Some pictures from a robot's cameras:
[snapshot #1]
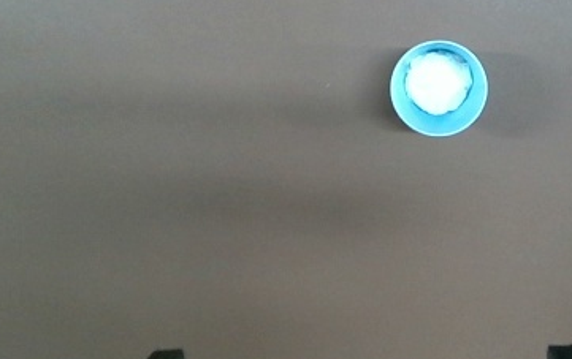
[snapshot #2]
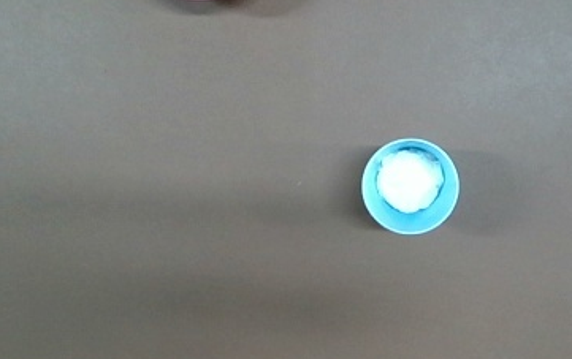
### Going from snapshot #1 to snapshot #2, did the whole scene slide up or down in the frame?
down

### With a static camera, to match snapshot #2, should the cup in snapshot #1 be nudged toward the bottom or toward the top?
toward the bottom

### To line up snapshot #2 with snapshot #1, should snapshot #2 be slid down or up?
up

